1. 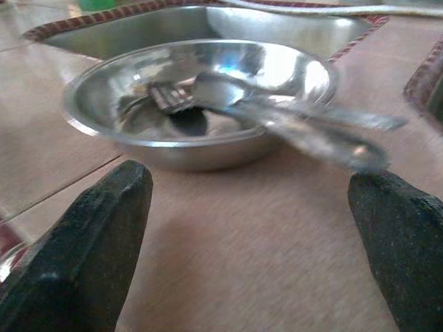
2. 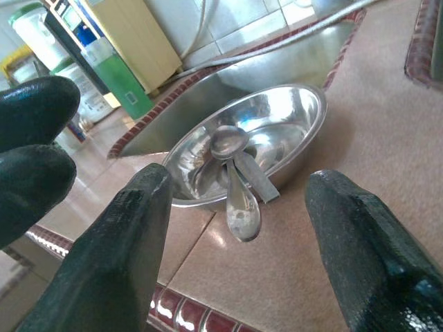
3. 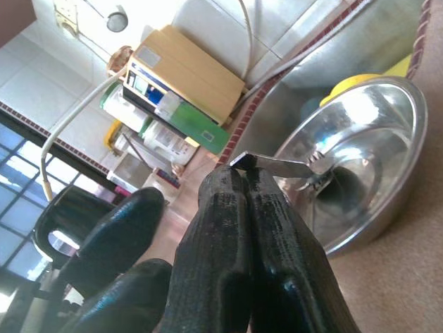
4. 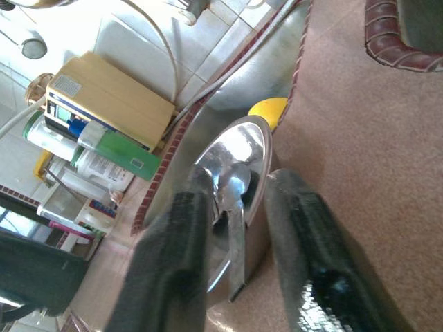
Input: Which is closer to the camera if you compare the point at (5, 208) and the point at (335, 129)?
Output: point at (335, 129)
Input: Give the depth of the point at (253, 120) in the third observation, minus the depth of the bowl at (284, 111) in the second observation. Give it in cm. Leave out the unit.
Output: 39.1
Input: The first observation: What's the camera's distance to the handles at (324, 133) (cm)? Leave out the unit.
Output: 9.3
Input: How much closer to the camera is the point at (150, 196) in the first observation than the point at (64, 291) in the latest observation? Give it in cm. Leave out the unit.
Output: 56.3
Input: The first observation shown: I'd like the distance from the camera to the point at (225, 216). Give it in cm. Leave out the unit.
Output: 11.7
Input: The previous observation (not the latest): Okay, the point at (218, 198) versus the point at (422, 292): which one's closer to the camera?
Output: point at (218, 198)
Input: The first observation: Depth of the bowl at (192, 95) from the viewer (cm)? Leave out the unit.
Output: 19.3
